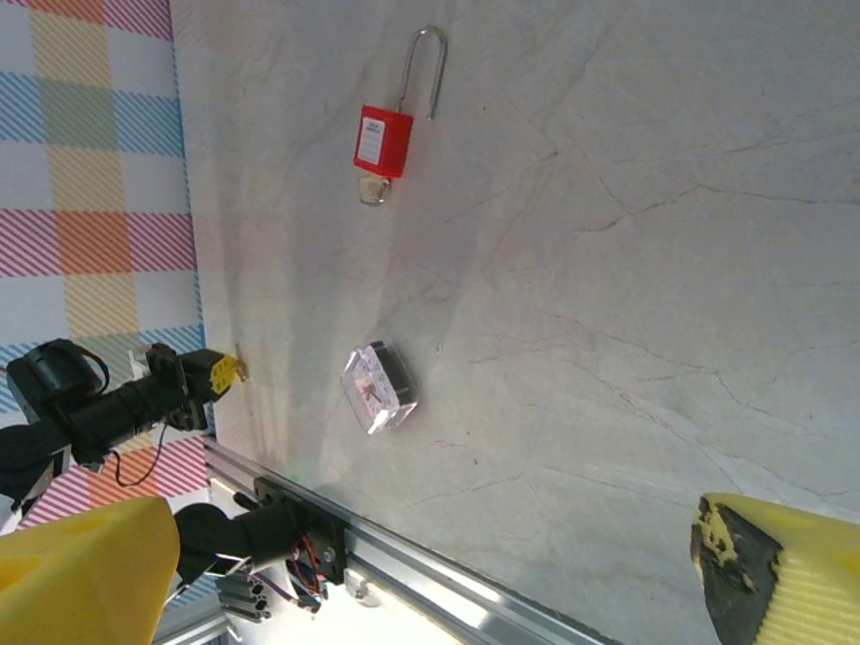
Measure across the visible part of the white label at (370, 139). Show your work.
Physical span ≈ 3.0 cm
Edge pixels: (367, 162), (374, 119)
Span in pixels = sqrt((374 - 367)^2 + (162 - 119)^2) = 44 px
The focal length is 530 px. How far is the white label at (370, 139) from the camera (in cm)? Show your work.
Distance from the camera = focal length * physical span / span in pixels = 530 * 3.0 / 44 = 36.1 cm
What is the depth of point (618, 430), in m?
0.284
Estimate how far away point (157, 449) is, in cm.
79.4
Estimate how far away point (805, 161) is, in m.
0.209
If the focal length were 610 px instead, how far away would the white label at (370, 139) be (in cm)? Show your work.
Distance from the camera = focal length * physical span / span in pixels = 610 * 3.0 / 44 = 41.6 cm
